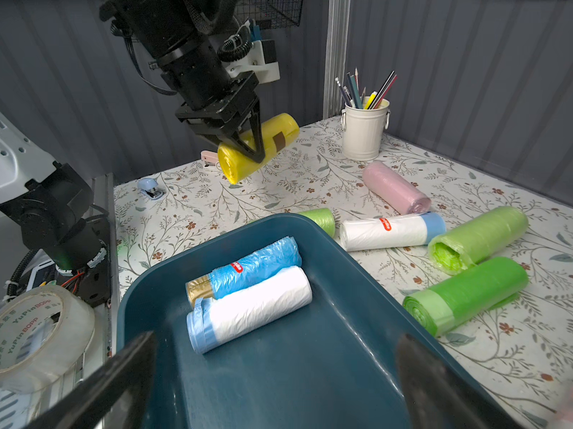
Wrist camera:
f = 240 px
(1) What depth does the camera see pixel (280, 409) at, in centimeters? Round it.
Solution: 24cm
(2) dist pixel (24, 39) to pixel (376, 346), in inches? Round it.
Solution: 31in
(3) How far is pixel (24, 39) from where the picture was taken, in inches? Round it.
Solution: 18in
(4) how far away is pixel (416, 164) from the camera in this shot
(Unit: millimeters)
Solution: 574mm
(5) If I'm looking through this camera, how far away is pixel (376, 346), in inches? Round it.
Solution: 11in
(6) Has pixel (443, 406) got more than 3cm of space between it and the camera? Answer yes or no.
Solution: Yes
